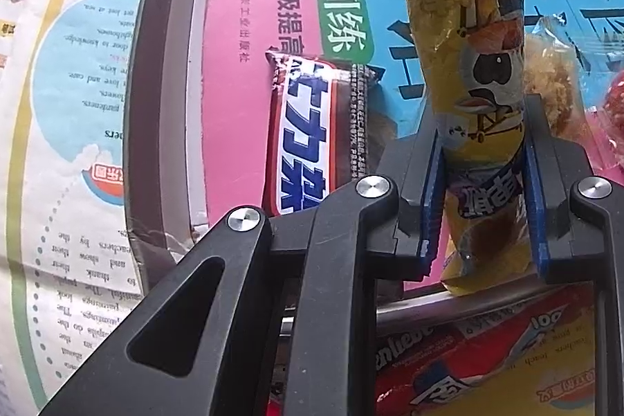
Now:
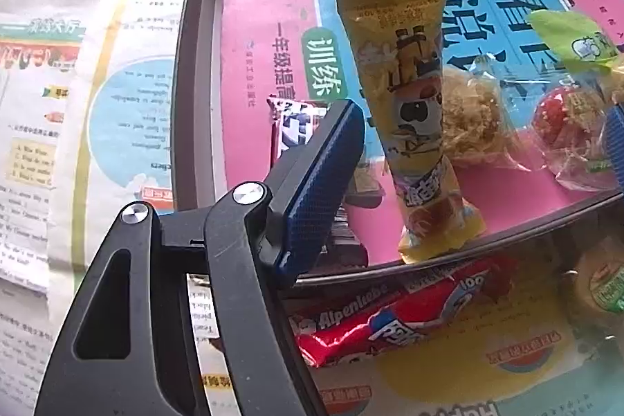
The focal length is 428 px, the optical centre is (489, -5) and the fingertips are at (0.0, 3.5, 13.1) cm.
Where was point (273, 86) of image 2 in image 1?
[275, 35]
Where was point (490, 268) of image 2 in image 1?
[570, 300]
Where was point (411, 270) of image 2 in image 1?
[471, 307]
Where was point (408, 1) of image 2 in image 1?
out of view
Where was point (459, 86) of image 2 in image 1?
[531, 53]
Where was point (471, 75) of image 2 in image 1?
[539, 40]
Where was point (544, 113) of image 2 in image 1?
out of view
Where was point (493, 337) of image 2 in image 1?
[547, 372]
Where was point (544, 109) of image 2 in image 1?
out of view
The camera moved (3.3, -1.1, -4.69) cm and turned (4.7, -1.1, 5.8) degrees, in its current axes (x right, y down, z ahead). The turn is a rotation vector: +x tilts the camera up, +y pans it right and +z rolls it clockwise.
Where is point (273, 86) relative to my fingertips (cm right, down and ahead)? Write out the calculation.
In image 1: (275, 35)
Lens distortion: too large to triangulate
Depth by eye ≈ 18.8 cm
Right of the camera ≈ -10.6 cm
Down from the camera ≈ 4.5 cm
From the fingertips = (right, down, depth) - fingertips = (-10.6, 4.5, 18.8) - (0.0, 3.5, 13.1) = (-10.6, 1.0, 5.7) cm
Between the fingers? no
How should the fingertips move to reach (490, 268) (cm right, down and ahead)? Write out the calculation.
In image 1: (570, 300)
Lens distortion: too large to triangulate
Depth by eye ≈ 13.6 cm
Right of the camera ≈ 0.1 cm
Down from the camera ≈ 10.1 cm
From the fingertips = (right, down, depth) - fingertips = (0.1, 10.1, 13.6) - (0.0, 3.5, 13.1) = (0.1, 6.6, 0.5) cm
Between the fingers? no
